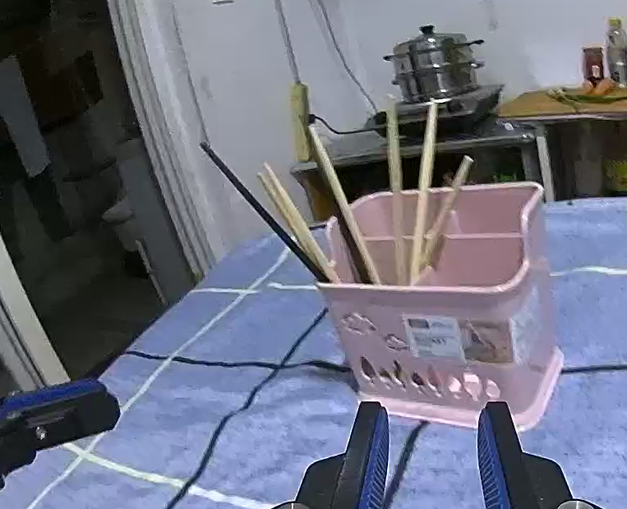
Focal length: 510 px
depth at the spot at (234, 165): 5 feet
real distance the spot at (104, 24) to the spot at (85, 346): 6 feet
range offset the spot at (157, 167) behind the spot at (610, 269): 3 feet
